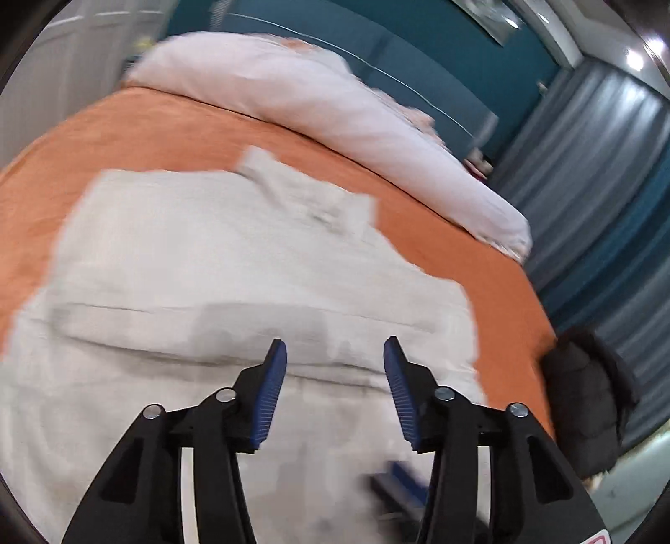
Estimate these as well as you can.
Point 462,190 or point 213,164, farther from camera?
point 462,190
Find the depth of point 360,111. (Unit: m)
roughly 0.579m
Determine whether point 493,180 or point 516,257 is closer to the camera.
point 516,257
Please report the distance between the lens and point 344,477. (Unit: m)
roughly 0.148m
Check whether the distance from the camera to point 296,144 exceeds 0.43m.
yes
